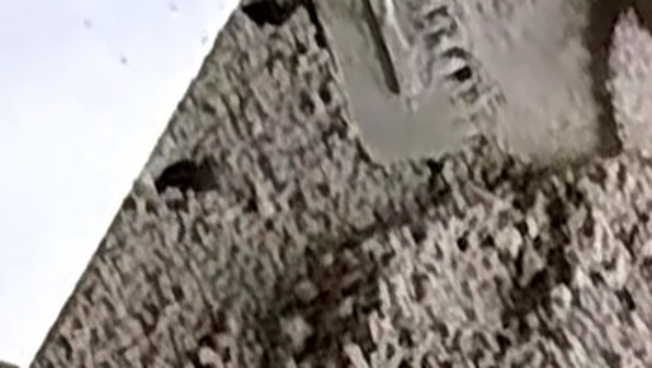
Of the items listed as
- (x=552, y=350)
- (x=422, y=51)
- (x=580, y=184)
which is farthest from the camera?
(x=422, y=51)

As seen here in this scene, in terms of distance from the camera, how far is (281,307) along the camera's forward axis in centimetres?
99.7

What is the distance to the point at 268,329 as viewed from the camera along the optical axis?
0.983m

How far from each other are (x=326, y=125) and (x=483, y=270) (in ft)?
0.633

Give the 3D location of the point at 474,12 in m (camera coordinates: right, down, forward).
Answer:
(0.129, -0.148, 1.230)

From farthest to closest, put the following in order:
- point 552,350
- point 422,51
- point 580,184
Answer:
point 422,51, point 580,184, point 552,350

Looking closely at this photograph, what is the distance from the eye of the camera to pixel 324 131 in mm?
1131

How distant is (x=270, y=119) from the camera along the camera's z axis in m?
1.122

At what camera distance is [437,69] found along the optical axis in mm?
1157

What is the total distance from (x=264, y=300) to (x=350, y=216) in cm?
10.2

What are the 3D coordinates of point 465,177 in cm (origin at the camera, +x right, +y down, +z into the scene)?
(10.5, -0.5, 107.1)

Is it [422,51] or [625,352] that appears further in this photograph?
[422,51]

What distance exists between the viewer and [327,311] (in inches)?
38.60

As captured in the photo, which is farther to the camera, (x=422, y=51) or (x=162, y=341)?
(x=422, y=51)

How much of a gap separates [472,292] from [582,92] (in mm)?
247

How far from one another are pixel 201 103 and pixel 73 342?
240 millimetres

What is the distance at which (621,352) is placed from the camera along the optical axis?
0.957 metres

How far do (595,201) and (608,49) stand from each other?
0.716 ft

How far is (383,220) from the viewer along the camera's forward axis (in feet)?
3.450

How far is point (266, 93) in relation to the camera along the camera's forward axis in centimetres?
114.5

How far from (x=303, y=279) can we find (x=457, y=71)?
0.832 ft

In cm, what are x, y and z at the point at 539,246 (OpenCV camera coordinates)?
(15.6, 4.5, 103.3)

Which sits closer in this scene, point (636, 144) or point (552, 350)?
point (552, 350)
